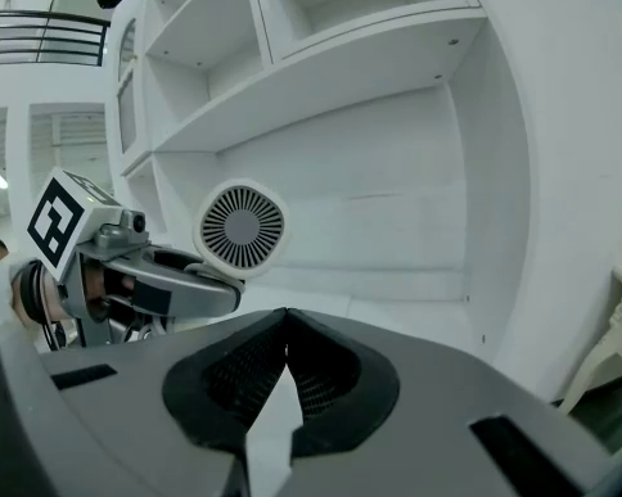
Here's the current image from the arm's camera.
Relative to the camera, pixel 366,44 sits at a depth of 0.158 m.
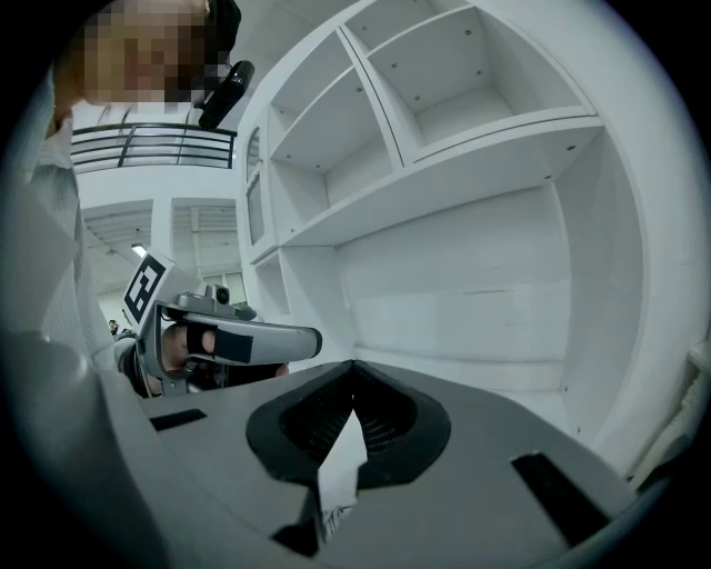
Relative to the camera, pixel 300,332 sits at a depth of 0.106 m.
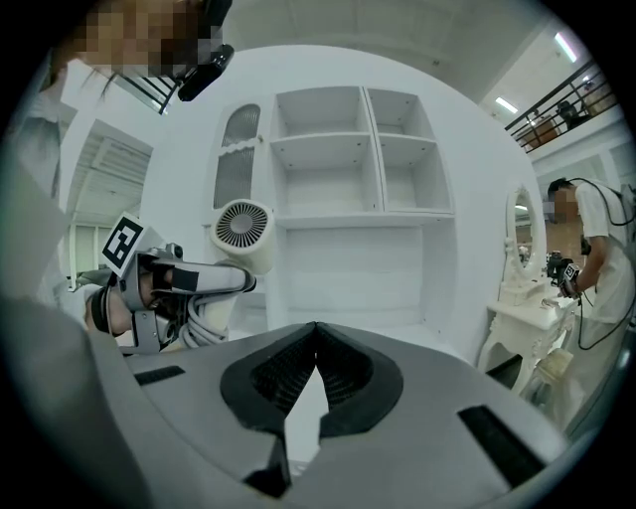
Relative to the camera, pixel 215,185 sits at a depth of 0.514 m.
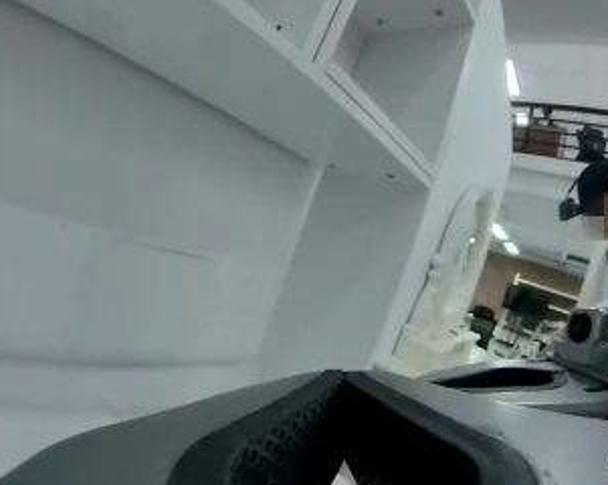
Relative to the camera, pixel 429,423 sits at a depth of 0.070 m.
